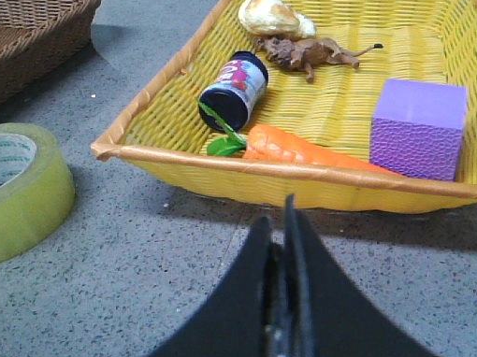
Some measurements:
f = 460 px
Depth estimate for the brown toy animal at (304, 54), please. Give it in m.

It's roughly 0.497 m from the lens.

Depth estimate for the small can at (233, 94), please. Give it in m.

It's roughly 0.398 m from the lens.

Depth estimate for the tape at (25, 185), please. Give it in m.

It's roughly 0.319 m from the lens.

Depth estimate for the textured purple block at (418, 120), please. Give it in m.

It's roughly 0.314 m from the lens.

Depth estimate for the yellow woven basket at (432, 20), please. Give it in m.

It's roughly 0.577 m from the lens.

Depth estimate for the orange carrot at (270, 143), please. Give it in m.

It's roughly 0.343 m from the lens.

